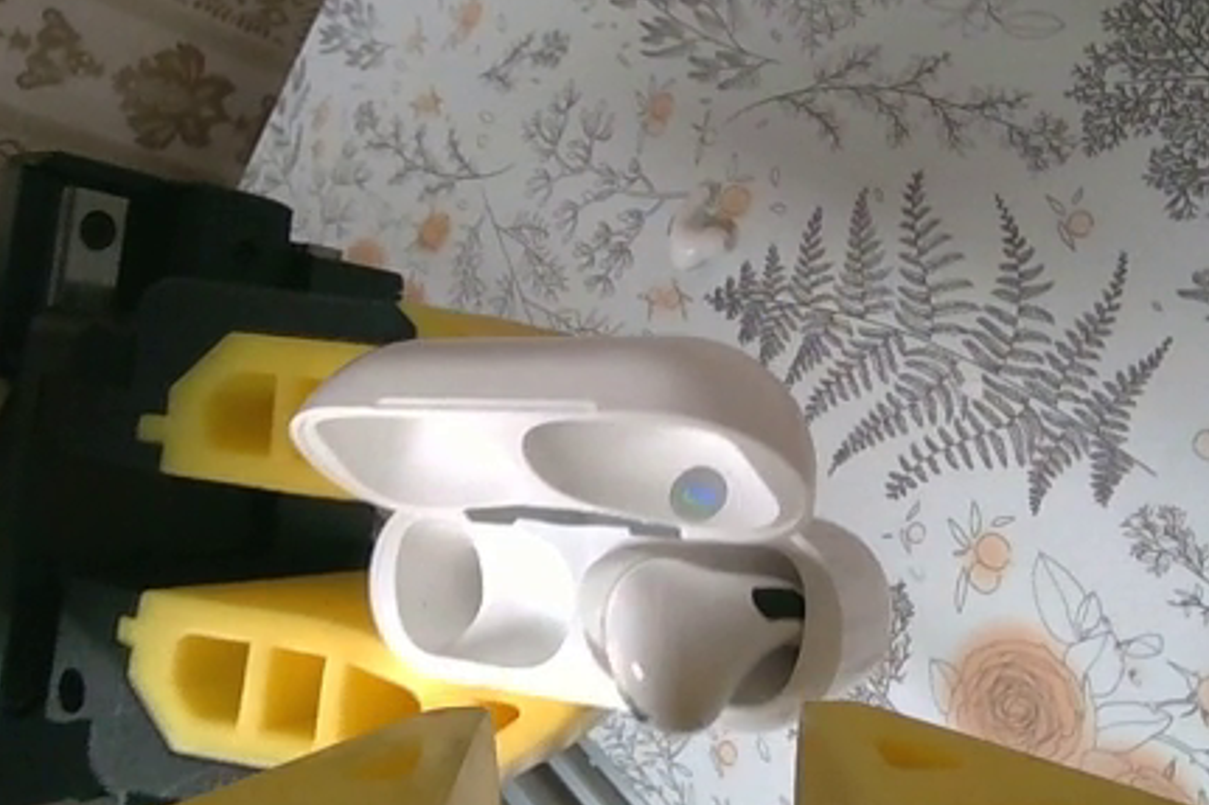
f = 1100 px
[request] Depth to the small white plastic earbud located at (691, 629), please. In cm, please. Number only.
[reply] 10.5
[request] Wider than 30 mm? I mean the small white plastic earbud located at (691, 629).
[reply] no
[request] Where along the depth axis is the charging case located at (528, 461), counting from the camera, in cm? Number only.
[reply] 11.0
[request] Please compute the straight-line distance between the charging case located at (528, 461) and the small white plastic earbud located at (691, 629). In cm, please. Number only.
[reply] 2.3
